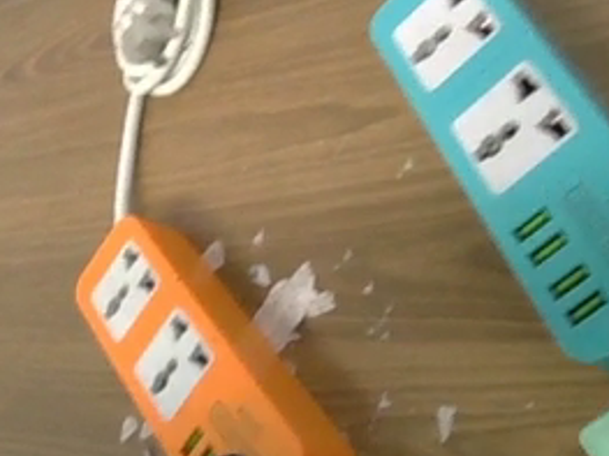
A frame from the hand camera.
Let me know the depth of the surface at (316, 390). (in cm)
about 35.4 centimeters
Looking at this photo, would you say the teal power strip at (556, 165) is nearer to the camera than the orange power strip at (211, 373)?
yes
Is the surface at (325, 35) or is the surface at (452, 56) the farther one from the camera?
the surface at (325, 35)
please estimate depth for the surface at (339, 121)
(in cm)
about 38.2 centimeters
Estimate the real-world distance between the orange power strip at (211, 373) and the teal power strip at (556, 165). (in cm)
about 15.2 centimeters
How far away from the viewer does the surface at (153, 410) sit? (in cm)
about 36.3 centimeters
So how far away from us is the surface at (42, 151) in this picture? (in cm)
about 53.2 centimeters
